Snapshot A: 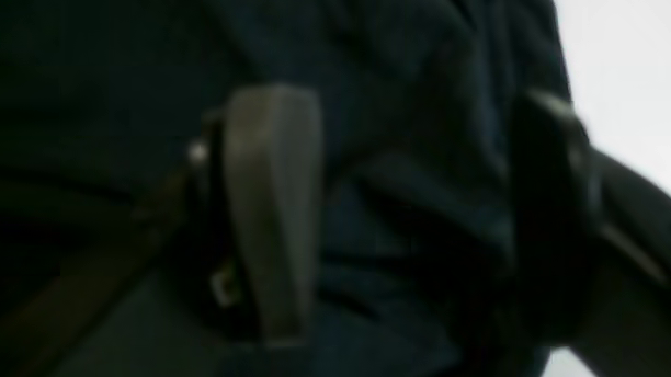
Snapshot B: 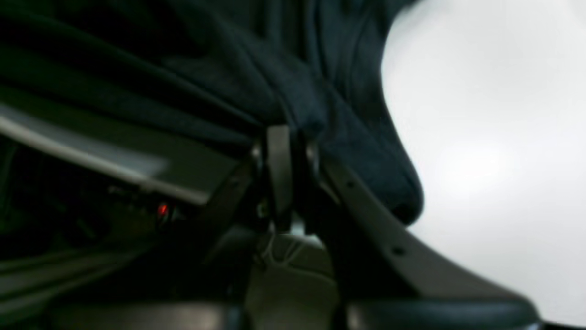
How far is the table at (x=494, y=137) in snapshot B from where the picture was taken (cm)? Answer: Around 16.5cm.
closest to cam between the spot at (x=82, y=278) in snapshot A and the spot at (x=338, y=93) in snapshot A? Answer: The spot at (x=82, y=278) in snapshot A is closer to the camera.
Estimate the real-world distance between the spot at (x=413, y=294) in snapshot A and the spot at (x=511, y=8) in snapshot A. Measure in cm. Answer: Somewhere around 8.6cm.
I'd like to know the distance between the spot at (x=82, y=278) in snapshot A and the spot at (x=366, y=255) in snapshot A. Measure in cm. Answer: Approximately 8.9cm.
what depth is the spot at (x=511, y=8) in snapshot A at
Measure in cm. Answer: Depth: 16.8cm.
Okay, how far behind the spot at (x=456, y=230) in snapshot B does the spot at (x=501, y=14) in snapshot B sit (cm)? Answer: 2.7cm farther.
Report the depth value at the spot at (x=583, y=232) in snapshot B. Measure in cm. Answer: I'd say 15.8cm.
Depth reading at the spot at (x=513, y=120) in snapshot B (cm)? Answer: The camera is 16.8cm from the spot at (x=513, y=120) in snapshot B.
